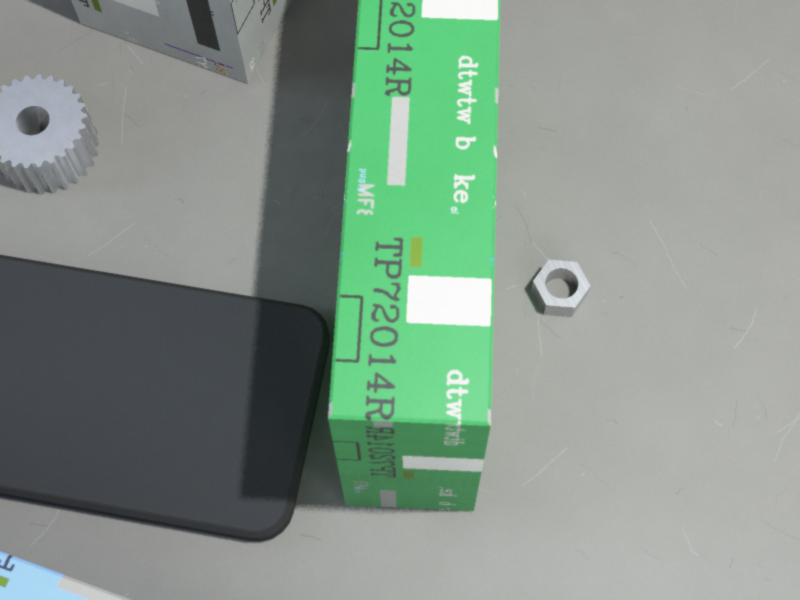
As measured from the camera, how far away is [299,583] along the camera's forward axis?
1.273ft

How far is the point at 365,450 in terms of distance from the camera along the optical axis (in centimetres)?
33.8

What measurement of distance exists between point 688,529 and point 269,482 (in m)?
0.129

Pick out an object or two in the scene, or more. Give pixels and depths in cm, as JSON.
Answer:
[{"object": "box", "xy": [417, 256], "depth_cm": 32.8}]

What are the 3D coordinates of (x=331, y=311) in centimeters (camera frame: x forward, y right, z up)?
(42.2, -2.2, -0.4)

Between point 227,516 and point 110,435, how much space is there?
4.5 centimetres

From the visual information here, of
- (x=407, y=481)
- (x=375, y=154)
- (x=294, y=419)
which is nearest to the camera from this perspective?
(x=375, y=154)

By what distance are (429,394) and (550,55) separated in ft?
0.615

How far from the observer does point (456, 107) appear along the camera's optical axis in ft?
1.131

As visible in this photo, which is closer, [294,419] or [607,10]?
[294,419]

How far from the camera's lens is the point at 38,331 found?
41.1 cm

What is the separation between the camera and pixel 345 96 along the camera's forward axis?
45.3 cm

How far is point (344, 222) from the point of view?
1.090 ft

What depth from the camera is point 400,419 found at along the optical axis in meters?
0.312

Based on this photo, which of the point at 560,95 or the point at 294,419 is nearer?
the point at 294,419

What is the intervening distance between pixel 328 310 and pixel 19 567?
0.419 ft

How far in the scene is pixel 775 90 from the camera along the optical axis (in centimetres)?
45.2

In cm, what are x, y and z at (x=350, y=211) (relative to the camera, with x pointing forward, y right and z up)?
(33.3, -1.3, 2.3)
